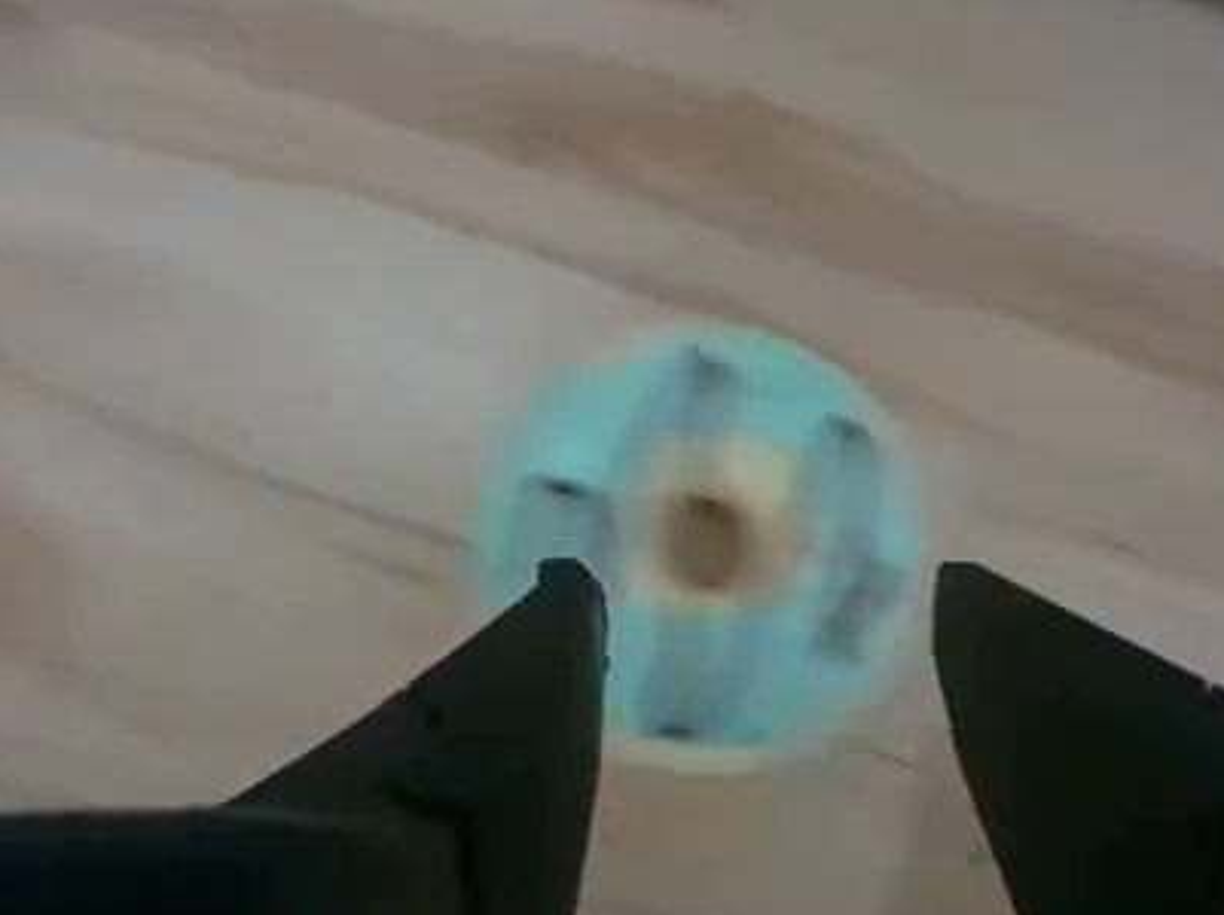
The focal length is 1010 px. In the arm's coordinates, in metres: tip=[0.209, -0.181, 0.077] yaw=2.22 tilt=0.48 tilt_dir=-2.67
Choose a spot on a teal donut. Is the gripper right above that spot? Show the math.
Teal donut: at (700, 538)
Spot straight below the gripper: (706, 582)
Error right in the image: about -0.001 m
Error up in the image: about 0.007 m
Image right, in the arm's axes = (cos(yaw), sin(yaw)) = (cos(2.22), sin(2.22)) = (-0.605, 0.797)
Image up, in the arm's axes = (-sin(yaw), cos(yaw)) = (-0.797, -0.605)
Move = error right * image right + error up * image up = -0.001 * (-0.605, 0.797) + 0.007 * (-0.797, -0.605) = (-0.005, -0.005) m
Goal = tip + move = (0.209, -0.181) + (-0.005, -0.005) = (0.204, -0.186) m
Length of the move = sqrt((-0.005)^2 + (-0.005)^2) = 0.007 m
Lined up (within 0.02 m)? 0.007 < 0.02, so yes
